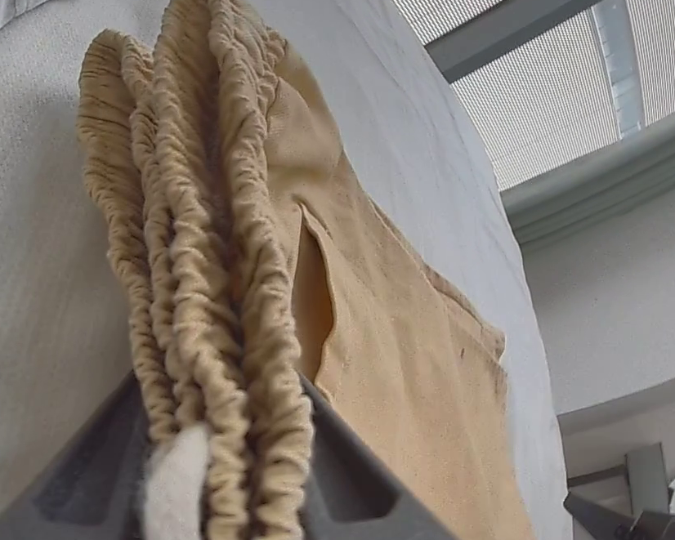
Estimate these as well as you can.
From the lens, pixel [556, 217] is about 185 centimeters away.
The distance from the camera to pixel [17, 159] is 9 centimeters.
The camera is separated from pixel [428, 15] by 123 centimeters.
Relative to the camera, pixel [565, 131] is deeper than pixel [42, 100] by 152 centimeters.
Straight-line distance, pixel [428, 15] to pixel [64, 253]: 143 centimeters.
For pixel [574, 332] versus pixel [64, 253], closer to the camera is pixel [64, 253].
